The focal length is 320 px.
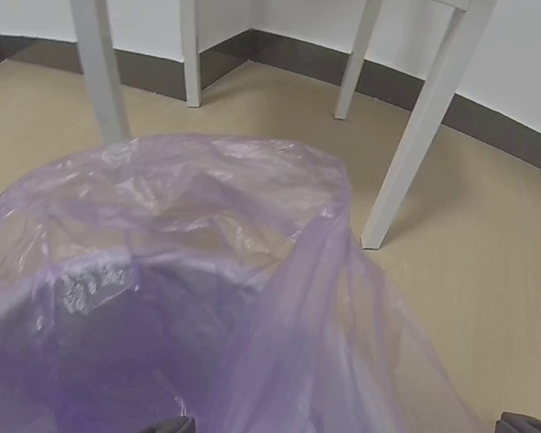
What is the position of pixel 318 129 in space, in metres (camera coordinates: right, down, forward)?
(0.100, -0.189, 0.697)

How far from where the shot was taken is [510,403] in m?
0.315

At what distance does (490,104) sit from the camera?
687 mm

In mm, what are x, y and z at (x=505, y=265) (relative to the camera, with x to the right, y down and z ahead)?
(415, 79, 478)

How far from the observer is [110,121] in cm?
33.2

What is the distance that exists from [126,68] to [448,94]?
28.60 inches

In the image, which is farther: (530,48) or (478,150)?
(478,150)

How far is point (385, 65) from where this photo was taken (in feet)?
2.488

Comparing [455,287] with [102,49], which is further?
[455,287]

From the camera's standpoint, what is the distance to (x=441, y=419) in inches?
12.20

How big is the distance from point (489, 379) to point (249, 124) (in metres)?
0.638

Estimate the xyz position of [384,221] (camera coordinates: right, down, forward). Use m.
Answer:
(0.160, 0.005, 0.440)

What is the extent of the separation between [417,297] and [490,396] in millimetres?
177

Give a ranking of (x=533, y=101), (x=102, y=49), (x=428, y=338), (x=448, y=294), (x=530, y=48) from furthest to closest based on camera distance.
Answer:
(x=533, y=101), (x=530, y=48), (x=448, y=294), (x=428, y=338), (x=102, y=49)

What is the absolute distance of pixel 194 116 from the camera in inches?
27.63

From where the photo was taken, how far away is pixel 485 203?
1.920ft

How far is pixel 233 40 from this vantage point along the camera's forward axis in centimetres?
79.4

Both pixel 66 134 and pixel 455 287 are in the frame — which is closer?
pixel 455 287

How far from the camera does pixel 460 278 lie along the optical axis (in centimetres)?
45.5

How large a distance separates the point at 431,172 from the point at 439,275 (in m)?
0.270

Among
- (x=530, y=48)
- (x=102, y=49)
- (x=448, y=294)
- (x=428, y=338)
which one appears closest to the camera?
(x=102, y=49)

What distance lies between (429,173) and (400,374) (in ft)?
1.439

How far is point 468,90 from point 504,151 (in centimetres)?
19.9
